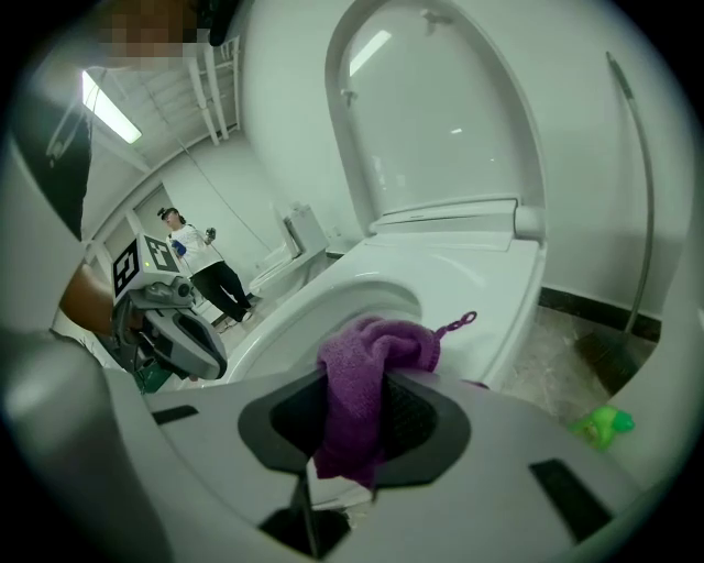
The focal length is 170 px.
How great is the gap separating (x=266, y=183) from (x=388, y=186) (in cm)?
294.8

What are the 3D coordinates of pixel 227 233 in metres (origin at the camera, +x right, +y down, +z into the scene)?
(-2.122, -0.781, 2.275)

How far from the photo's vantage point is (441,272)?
0.682ft

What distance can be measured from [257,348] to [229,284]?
2.212 metres

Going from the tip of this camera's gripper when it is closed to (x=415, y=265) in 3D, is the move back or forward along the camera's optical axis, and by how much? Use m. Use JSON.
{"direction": "forward", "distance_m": 0.145}

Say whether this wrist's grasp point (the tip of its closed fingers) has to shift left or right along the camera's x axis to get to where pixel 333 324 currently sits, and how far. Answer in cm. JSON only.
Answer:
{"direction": "left", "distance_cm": 4.4}

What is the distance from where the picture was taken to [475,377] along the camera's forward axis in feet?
0.303

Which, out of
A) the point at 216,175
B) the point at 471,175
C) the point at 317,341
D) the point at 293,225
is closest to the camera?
the point at 471,175

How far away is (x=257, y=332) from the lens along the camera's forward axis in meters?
0.308

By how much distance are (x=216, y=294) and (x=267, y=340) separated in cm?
218.5

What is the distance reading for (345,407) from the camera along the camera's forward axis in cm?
8.0

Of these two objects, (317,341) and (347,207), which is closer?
(317,341)

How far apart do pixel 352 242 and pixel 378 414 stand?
1485 millimetres

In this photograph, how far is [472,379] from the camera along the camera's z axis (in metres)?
0.092

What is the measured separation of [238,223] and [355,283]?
9.695ft

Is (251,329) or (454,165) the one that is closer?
(454,165)

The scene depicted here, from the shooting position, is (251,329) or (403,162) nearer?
(403,162)

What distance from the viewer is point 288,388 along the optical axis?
0.066 metres

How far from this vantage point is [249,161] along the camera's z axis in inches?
83.88

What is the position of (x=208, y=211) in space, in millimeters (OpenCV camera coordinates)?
(-2382, -1121, 2038)

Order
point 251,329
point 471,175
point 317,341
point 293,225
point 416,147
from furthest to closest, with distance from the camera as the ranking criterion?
point 251,329, point 293,225, point 317,341, point 416,147, point 471,175

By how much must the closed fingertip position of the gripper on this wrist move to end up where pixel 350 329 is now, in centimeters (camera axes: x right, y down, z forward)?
(0.3, -2.1, 0.2)

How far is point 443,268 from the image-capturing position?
0.210 meters

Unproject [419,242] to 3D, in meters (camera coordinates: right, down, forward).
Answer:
(0.116, -0.071, 0.290)

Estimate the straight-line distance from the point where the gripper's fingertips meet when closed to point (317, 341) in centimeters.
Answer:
27.0

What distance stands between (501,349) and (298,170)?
72.53 inches

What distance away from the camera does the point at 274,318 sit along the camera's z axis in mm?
331
